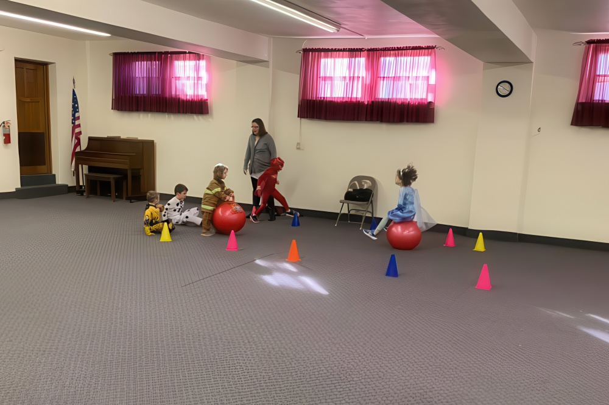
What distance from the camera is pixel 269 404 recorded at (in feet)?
8.96

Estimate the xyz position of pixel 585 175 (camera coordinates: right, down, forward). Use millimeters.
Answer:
(3738, -356, 6816)

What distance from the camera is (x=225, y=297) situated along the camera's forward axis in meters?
4.36

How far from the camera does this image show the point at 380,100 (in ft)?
25.5

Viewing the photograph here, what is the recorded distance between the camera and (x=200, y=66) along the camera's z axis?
29.6ft

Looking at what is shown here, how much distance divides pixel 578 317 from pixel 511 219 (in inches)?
121

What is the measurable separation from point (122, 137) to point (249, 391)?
8.07 m

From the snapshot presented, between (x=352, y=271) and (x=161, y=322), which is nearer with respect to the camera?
(x=161, y=322)

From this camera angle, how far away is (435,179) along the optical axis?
7.66 m

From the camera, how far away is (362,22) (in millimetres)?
6637

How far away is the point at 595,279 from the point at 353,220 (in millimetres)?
3739

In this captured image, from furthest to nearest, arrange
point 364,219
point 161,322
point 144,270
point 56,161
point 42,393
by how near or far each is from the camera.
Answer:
point 56,161 → point 364,219 → point 144,270 → point 161,322 → point 42,393

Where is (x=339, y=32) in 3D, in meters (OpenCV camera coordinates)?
(0.52, -2.53, 7.64)

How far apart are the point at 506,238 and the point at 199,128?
5.49 metres

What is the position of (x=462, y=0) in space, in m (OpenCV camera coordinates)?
(1.16, -1.48, 3.75)

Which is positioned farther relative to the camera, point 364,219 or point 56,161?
point 56,161

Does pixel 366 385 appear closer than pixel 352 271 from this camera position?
Yes

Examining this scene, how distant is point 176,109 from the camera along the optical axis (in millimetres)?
9273

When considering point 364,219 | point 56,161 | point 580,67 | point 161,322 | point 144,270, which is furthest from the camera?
point 56,161

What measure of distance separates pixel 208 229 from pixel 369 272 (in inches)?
98.0

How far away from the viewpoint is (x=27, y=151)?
9641 millimetres

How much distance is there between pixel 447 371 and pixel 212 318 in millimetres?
1739

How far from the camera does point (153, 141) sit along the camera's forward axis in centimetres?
964
